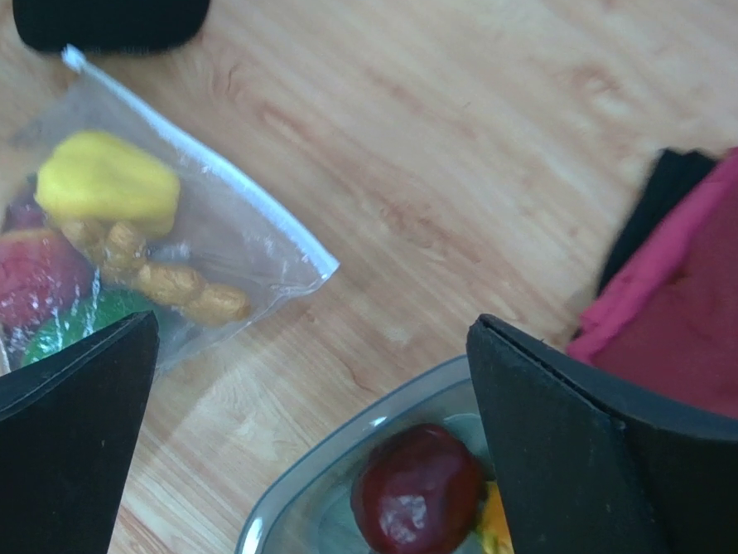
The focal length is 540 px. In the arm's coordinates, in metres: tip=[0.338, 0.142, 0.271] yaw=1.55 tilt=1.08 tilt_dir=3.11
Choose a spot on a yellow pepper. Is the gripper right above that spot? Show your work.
Yellow pepper: pixel (106, 182)
Where the gripper would land: (314, 354)
Error right in the image ≈ -0.137 m
Error up in the image ≈ 0.112 m
Image right, in the arm's axes = (cos(yaw), sin(yaw)) = (cos(1.55), sin(1.55)) = (0.021, 1.000)
Image up, in the arm's axes = (-sin(yaw), cos(yaw)) = (-1.000, 0.021)
Move = error right · image right + error up · image up = -0.137 · (0.021, 1.000) + 0.112 · (-1.000, 0.021) = (-0.115, -0.135) m
Target = tip + move = (0.338, 0.142) + (-0.115, -0.135) = (0.223, 0.007) m
Distance to move = √((-0.115)² + (-0.135)²) = 0.177 m
Lined up (within 0.02 m)? 0.177 ≥ 0.02, so no
